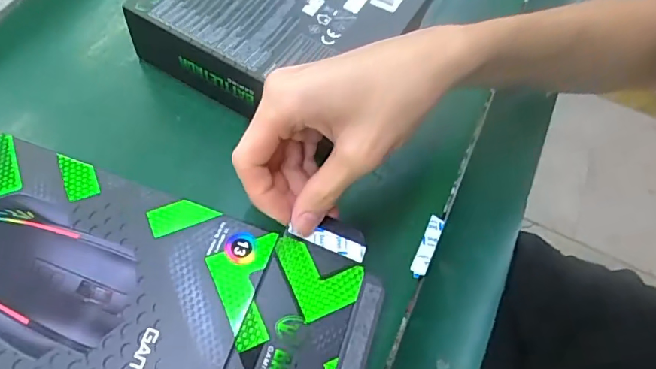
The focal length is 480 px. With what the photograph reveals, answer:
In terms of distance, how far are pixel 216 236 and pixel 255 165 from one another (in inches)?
1.86

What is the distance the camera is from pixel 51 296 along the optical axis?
9.18 inches

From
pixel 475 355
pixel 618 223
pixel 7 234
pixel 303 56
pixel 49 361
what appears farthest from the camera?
pixel 618 223

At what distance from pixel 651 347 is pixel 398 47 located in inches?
12.41

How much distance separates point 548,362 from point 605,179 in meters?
1.085

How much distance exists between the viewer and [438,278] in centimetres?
32.7

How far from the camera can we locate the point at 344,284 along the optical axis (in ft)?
0.880

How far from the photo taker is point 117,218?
0.846 feet

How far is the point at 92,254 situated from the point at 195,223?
0.182 ft

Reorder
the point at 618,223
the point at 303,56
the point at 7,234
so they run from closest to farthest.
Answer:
the point at 7,234
the point at 303,56
the point at 618,223

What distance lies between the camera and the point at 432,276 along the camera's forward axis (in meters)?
0.328

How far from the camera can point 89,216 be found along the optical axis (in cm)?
25.5

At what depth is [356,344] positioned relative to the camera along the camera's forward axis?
255mm

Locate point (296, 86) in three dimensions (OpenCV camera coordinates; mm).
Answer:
(-16, -49, 235)

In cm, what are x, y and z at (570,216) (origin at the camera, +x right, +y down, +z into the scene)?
(64.6, 8.5, 134.4)

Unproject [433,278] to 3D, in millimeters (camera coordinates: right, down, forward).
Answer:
(69, 62, 327)

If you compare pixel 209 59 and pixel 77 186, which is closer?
pixel 77 186

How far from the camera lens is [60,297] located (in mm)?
234

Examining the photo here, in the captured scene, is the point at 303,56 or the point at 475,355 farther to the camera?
the point at 303,56

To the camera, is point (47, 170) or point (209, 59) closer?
point (47, 170)

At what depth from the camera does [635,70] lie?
0.358m

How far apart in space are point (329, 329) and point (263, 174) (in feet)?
0.292

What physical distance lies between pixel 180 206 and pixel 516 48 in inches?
8.46
